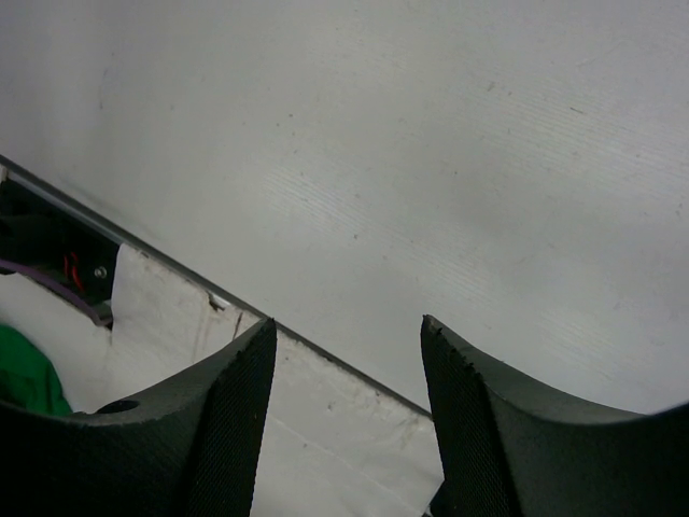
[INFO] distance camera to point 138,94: 43.6 cm
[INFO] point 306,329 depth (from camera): 41.5 cm
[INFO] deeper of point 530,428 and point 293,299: point 293,299
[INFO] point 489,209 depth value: 33.5 cm
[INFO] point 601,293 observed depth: 31.7 cm
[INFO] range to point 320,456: 43.1 cm
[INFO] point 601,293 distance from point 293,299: 26.5 cm
